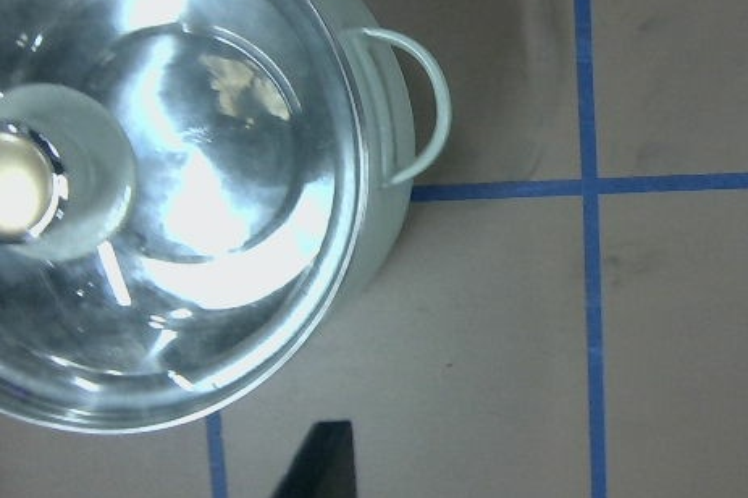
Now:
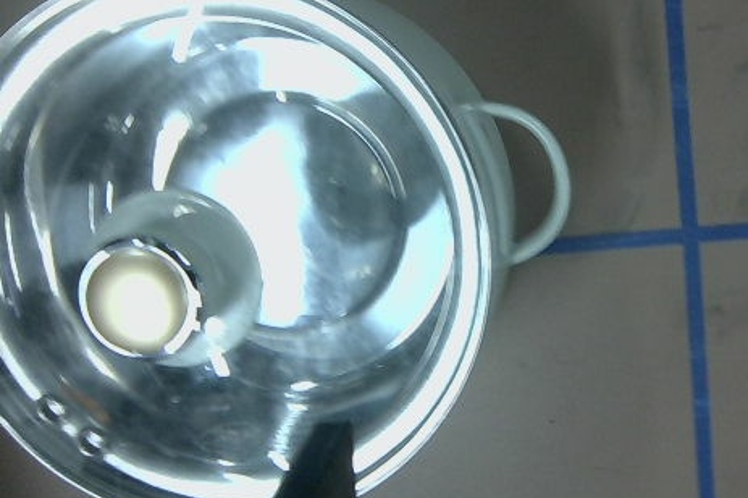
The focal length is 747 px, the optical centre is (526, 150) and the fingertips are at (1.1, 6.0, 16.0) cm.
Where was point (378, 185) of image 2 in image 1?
[279, 118]
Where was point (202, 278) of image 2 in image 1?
[72, 173]
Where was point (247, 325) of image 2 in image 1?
[117, 229]
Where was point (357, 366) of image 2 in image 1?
[244, 302]
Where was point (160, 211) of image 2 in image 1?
[42, 103]
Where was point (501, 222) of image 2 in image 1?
[383, 143]
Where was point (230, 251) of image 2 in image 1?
[106, 150]
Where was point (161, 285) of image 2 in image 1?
[30, 172]
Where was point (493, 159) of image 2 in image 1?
[379, 83]
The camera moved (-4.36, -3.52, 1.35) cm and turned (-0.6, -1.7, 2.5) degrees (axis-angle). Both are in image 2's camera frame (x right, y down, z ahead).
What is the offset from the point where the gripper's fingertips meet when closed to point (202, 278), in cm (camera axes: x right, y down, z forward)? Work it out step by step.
Match in image 1: (72, 173)
Lens distortion: small
Corrected for the turn = (72, 173) rotated by (0.6, 1.7, -2.5) degrees = (103, 184)
Disparity in x = 103 - 202 = -99 px
Pixels from centre = 103 - 526 = -423 px
Depth = (focal length × move right - pixels from centre × move ahead) / disparity = (747 × (-4.36) - (-423) × 1.35) / (-99) = (-3256.92 - (-571.05)) / (-99) = -2685.87 / (-99) = 27.1 cm
Right of the camera = (x - centre x) × depth / focal length = (202 - 526) × 27.1 / 747 = -11.8 cm
Down from the camera = (y - centre y) × depth / focal length = (278 - 150) × 27.1 / 747 = 4.6 cm
From the fingertips = (right, down, depth) - fingertips = (-11.8, 4.6, 27.1) - (1.1, 6.0, 16.0) = (-12.9, -1.4, 11.1) cm
Would closing now pinch that exact spot? no
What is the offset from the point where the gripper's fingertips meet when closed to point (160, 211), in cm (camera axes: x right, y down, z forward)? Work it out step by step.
Match in image 1: (42, 103)
Lens distortion: small
Corrected for the turn = (42, 103) rotated by (0.6, 1.7, -2.5) degrees = (71, 116)
Disparity in y = 116 - 211 = -95 px
Pixels from centre = 116 - 150 = -34 px
Depth = (focal length × move down - pixels from centre × move ahead) / disparity = (747 × (-3.52) - (-34) × 1.35) / (-95) = (-2629.44 - (-45.9)) / (-95) = -2583.54 / (-95) = 27.2 cm
Right of the camera = (x - centre x) × depth / focal length = (160 - 526) × 27.2 / 747 = -13.3 cm
Down from the camera = (y - centre y) × depth / focal length = (211 - 150) × 27.2 / 747 = 2.2 cm
From the fingertips = (right, down, depth) - fingertips = (-13.3, 2.2, 27.2) - (1.1, 6.0, 16.0) = (-14.4, -3.8, 11.2) cm
Would closing now pinch that exact spot? no
